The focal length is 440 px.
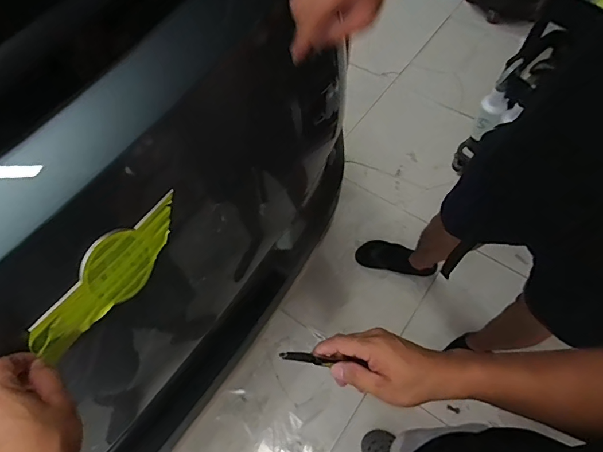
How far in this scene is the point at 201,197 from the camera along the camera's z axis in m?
0.99

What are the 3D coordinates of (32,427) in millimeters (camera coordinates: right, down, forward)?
(-201, 150, 321)

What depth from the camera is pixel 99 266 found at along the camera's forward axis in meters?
0.42

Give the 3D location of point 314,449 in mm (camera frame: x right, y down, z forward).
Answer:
(36, 628, 1248)

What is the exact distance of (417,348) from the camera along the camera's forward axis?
47.5 cm

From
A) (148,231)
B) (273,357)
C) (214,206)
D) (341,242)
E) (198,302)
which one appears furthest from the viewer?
(341,242)

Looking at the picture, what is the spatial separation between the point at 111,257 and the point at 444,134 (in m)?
1.75

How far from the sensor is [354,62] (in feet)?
6.22

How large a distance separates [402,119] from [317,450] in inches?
53.78

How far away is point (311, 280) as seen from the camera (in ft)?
4.88

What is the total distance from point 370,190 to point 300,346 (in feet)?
2.12

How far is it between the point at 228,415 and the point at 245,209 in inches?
25.45

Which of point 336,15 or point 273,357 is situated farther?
point 273,357

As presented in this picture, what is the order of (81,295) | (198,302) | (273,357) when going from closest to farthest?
(81,295)
(198,302)
(273,357)

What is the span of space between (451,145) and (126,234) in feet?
5.69

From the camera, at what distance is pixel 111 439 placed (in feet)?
3.40

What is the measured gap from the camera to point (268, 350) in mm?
1380

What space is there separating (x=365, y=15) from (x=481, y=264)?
1236 millimetres

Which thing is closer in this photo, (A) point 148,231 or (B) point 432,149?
(A) point 148,231

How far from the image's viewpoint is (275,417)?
1.28 m

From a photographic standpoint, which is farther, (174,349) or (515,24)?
(515,24)

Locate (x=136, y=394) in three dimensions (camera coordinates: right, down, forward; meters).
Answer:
(-0.417, 0.427, 1.098)

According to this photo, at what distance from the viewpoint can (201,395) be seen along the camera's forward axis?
93.5cm
